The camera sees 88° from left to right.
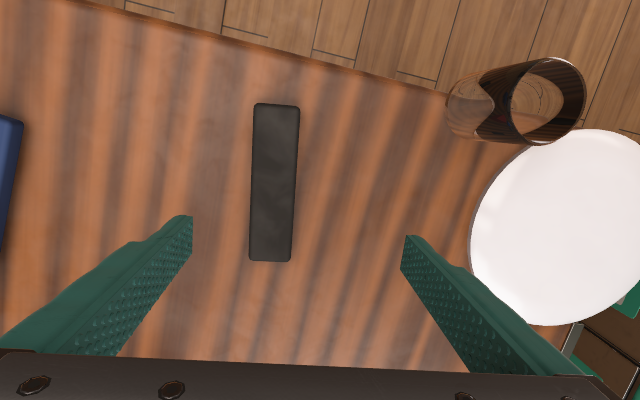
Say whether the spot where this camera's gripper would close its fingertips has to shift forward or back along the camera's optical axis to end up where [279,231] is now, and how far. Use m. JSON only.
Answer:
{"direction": "forward", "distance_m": 0.177}

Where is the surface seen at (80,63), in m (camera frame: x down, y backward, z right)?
(-0.138, -0.339, -0.242)

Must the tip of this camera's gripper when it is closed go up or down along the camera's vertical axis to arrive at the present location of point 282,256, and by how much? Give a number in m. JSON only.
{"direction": "down", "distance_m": 0.039}

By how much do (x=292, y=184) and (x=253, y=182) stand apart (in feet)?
0.140

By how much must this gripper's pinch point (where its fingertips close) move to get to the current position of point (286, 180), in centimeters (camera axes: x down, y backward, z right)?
(-4.8, -16.4, -2.5)

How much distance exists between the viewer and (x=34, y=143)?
1.160 feet

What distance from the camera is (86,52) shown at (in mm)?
337

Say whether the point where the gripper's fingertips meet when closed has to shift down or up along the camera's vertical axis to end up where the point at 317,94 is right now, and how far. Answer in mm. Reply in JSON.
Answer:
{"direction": "up", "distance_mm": 142}

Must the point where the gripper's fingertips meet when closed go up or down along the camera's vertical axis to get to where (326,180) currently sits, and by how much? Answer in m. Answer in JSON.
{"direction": "up", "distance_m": 0.050}

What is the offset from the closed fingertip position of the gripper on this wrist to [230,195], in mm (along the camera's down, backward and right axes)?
(-32, -177, -91)

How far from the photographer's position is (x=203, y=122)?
0.362m

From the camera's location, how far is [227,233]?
39.4 cm

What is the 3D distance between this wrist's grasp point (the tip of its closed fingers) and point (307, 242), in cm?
20.0

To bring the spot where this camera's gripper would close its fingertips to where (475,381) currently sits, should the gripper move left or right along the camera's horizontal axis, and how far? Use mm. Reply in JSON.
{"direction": "right", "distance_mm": 46}

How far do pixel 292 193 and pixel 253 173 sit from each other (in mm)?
48

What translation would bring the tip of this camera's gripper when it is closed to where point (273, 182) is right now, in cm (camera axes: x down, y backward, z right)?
(-4.6, -16.3, -4.0)

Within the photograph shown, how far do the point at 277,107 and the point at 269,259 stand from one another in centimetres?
17.2

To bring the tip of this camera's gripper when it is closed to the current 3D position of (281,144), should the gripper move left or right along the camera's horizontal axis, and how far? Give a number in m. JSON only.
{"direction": "left", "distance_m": 0.030}

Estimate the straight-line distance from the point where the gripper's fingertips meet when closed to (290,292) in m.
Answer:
0.232

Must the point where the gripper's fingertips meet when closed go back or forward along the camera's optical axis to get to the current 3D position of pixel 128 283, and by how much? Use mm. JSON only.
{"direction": "back", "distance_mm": 86}
